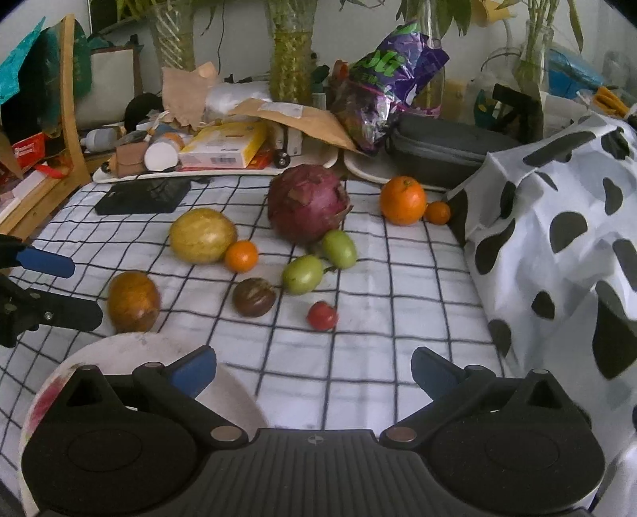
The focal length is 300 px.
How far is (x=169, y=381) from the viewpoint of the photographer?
3.41 inches

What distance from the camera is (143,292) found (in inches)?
8.26

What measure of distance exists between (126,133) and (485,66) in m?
1.178

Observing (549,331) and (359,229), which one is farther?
(359,229)

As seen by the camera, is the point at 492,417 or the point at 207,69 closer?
the point at 492,417

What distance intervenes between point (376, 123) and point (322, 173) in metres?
0.179

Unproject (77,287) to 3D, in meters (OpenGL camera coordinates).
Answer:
(-0.262, -0.012, -0.251)

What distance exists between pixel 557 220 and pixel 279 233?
272mm

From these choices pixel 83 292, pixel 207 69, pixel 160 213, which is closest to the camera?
pixel 83 292

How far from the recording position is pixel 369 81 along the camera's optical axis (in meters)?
0.340

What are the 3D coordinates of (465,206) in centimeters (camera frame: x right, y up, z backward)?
(17.2, 8.1, -30.5)

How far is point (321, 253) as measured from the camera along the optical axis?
28.4 cm

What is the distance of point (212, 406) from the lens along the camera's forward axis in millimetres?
172

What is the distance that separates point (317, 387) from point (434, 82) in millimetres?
491

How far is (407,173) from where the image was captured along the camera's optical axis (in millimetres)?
343

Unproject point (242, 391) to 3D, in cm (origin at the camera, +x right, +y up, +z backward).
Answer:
(-4.2, -6.6, -15.9)

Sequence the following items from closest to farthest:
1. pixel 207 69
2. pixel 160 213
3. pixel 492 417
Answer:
pixel 492 417 → pixel 160 213 → pixel 207 69

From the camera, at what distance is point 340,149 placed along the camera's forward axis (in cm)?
42.6

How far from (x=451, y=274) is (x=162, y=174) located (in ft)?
1.306

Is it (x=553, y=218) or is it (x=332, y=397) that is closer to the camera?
(x=332, y=397)

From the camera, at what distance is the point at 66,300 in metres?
0.129

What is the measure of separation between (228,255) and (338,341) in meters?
0.122

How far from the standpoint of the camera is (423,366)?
0.120 m
